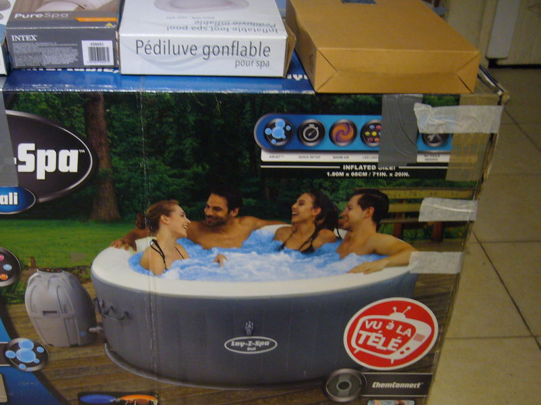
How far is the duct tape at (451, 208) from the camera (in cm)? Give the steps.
Edge pixels: (419, 209), (477, 209)
Actual size ~ 7.4 cm
Apparent size = 477 - 419 = 58 px
Focal length ~ 680 px
Distance = focal length * actual size / apparent size = 680 * 7.4 / 58 = 86.8 cm
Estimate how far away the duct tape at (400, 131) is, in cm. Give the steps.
Edge pixels: (402, 94), (397, 166)
Actual size ~ 8.7 cm
Apparent size = sqrt((402 - 397)**2 + (166 - 94)**2) = 72 px
Distance = focal length * actual size / apparent size = 680 * 8.7 / 72 = 82.2 cm
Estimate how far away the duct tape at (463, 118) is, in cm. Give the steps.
Edge pixels: (415, 117), (500, 120)
Actual size ~ 10.1 cm
Apparent size = sqrt((500 - 415)**2 + (120 - 117)**2) = 85 px
Distance = focal length * actual size / apparent size = 680 * 10.1 / 85 = 80.8 cm
